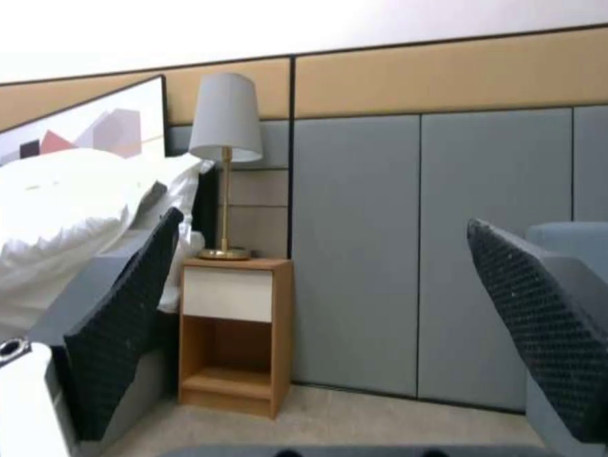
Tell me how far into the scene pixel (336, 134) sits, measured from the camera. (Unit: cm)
Roughly 149.7 cm
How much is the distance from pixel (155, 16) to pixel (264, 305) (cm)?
Roughly 129.0 cm
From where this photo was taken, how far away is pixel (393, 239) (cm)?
Roughly 145.0 cm
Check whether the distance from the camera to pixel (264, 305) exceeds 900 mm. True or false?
True
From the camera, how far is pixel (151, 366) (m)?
Roughly 1.243 m
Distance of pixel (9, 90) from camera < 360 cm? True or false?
True
